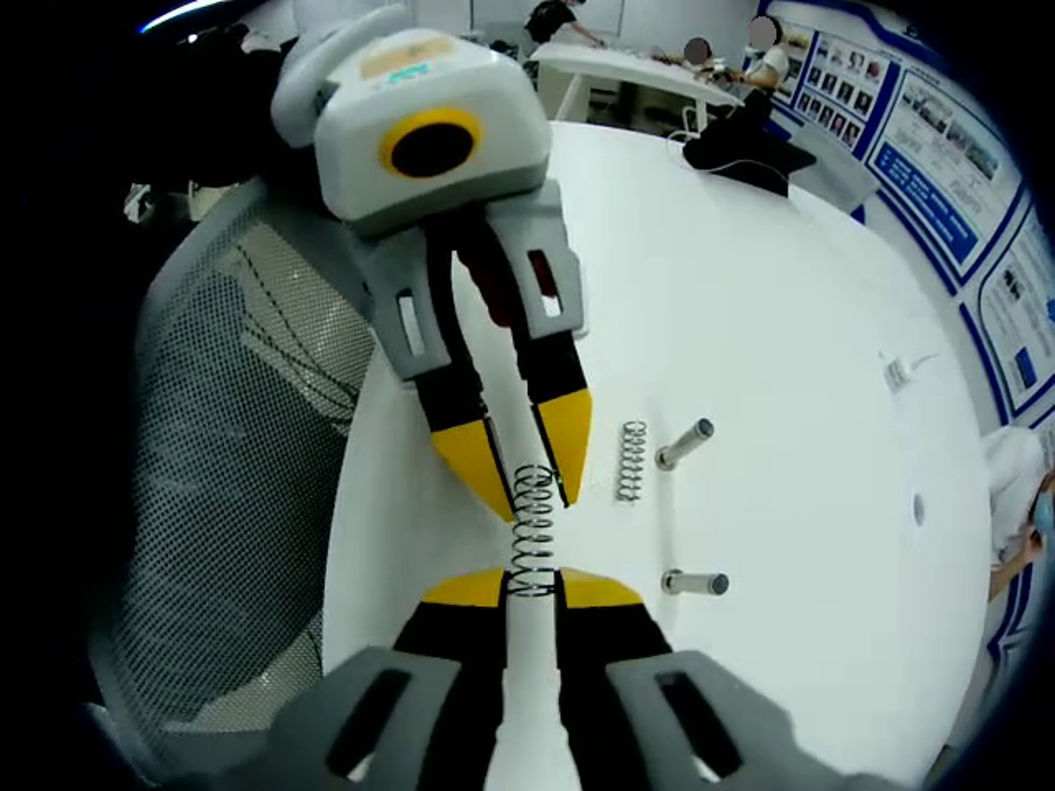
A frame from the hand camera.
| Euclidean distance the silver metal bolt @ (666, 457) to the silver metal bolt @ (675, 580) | 78 millimetres |
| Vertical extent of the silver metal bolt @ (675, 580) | 58 millimetres |
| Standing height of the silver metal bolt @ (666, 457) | 58 millimetres |
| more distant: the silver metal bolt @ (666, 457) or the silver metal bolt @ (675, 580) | the silver metal bolt @ (666, 457) |
